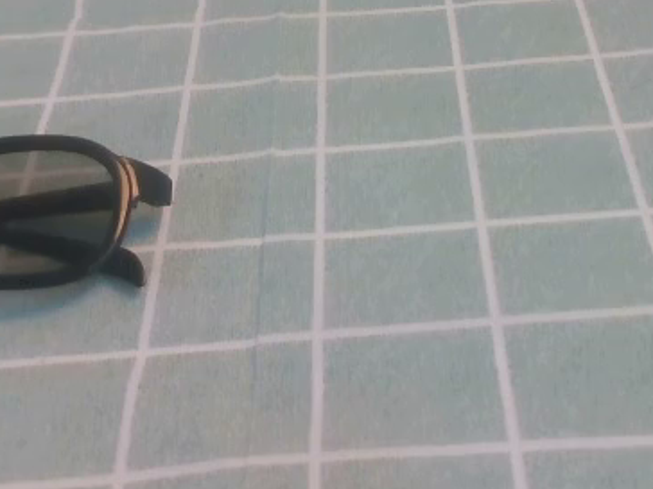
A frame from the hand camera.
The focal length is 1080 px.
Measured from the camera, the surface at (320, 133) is 38.7 centimetres away.
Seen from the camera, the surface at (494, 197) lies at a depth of 35.0 centimetres.
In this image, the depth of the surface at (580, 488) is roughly 26.7 centimetres.
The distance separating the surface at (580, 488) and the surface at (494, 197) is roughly 11.2 centimetres.
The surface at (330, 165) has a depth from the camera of 37.3 centimetres.
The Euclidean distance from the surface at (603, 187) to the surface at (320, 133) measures 10.3 centimetres.
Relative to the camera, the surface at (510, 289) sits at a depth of 32.0 centimetres.
